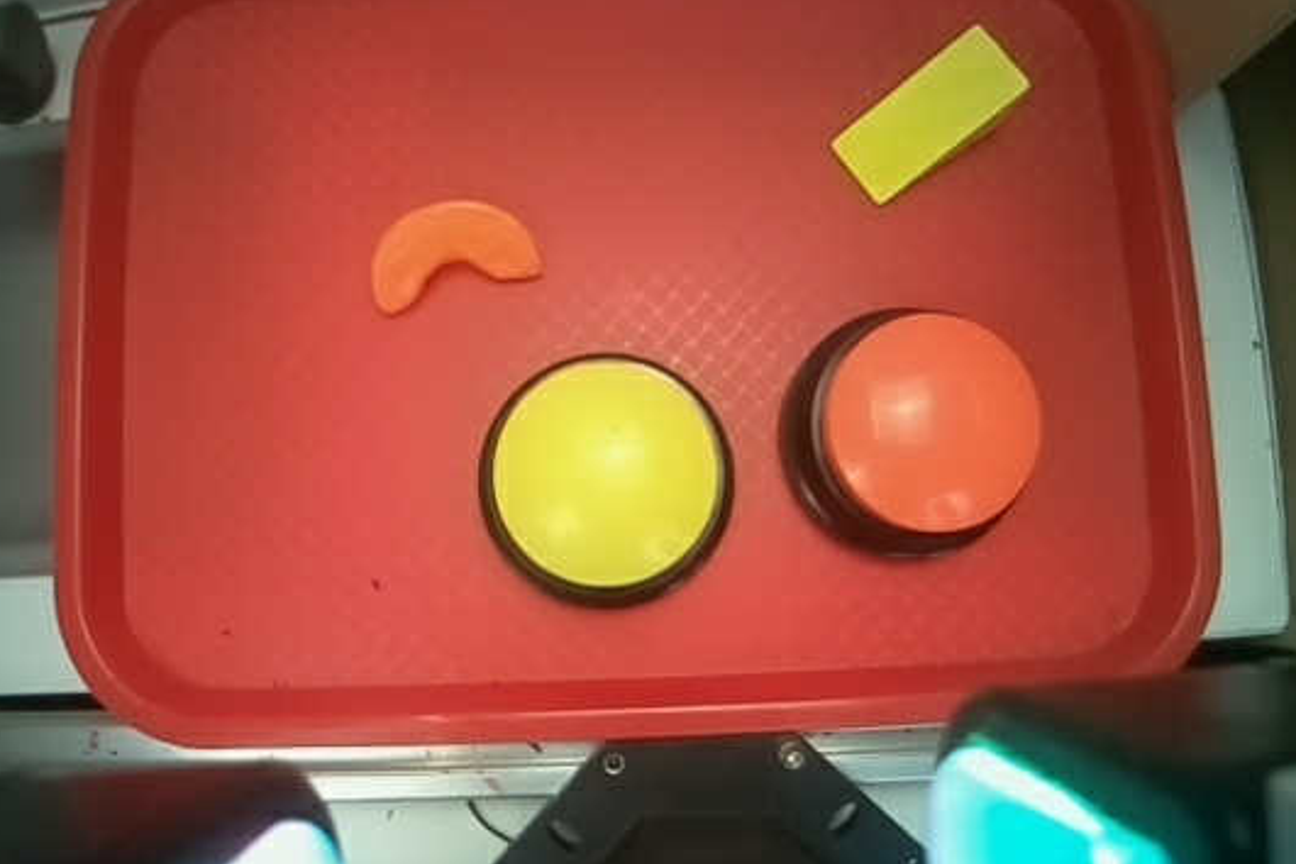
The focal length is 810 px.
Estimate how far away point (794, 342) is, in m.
0.291
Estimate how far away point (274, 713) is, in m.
0.273
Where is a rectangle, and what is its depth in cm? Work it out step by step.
Pixel: (931, 113)
Edges: (854, 179), (1006, 57)
Apparent span = sqrt((1006 - 854)^2 + (179 - 57)^2) = 195 px
True span ≈ 7.0 cm
Distance = focal length * true span / apparent span = 810 * 7.0 / 195 = 29.1 cm
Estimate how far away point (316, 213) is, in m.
0.290
